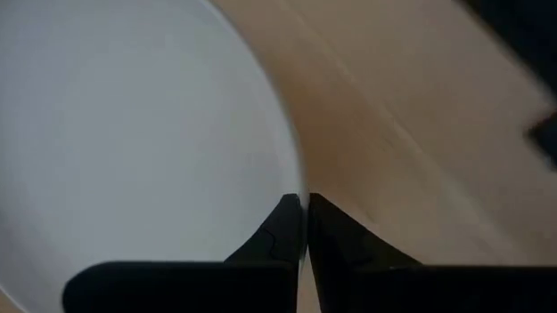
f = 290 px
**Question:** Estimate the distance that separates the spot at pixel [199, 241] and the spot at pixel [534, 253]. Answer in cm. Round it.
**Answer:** 18

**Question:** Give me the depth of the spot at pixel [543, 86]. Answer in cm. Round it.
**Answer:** 14

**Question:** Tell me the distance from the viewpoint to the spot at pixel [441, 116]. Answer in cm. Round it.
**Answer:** 15

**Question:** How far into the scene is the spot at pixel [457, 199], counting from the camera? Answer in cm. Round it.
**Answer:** 16

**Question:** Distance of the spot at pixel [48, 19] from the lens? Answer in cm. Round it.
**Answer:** 15

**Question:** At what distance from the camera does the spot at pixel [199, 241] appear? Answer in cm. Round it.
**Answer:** 15

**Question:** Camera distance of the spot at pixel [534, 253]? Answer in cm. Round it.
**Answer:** 15

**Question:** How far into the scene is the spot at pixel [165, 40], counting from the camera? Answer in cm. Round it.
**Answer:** 14

